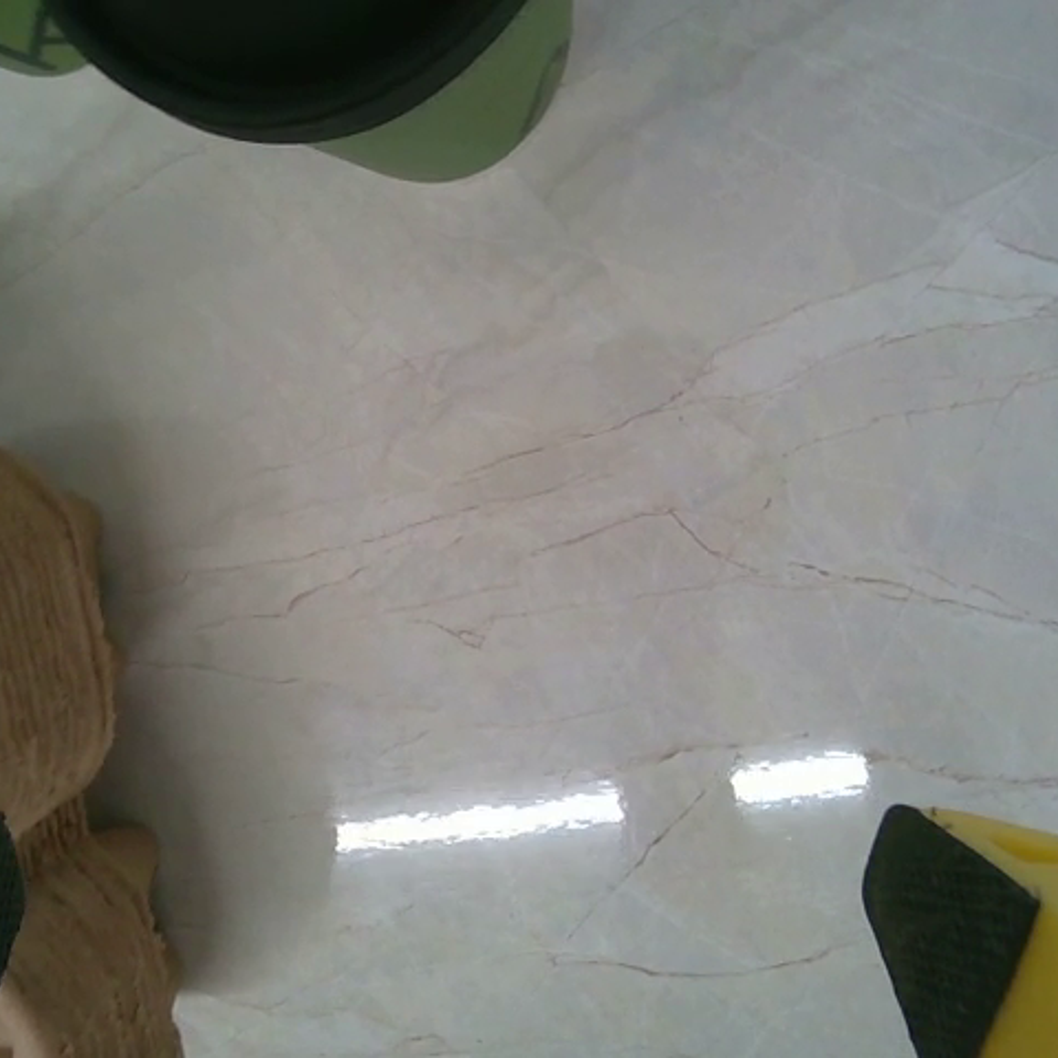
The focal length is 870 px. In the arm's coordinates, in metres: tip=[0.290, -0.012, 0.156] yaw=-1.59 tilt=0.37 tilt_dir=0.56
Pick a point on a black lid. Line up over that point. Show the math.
Black lid: pixel (265, 71)
Going straight down, the gripper lands at: (551, 580)
Offset right in the image ≈ -0.032 m
Offset up in the image ≈ 0.093 m
Image right, in the arm's axes = (cos(yaw), sin(yaw)) = (cos(-1.59), sin(-1.59)) = (-0.019, -1.000)
Image up, in the arm's axes = (-sin(yaw), cos(yaw)) = (1.000, -0.019)
Move = offset right × image right + offset up × image up = -0.032 × (-0.019, -1.000) + 0.093 × (1.000, -0.019) = (0.094, 0.030) m
New position = tip + move = (0.290, -0.012) + (0.094, 0.030) = (0.384, 0.018) m
Distance to move = √(0.094² + 0.030²) = 0.099 m
Lined up before moving (within 0.02 m)? 0.099 ≥ 0.02, so no
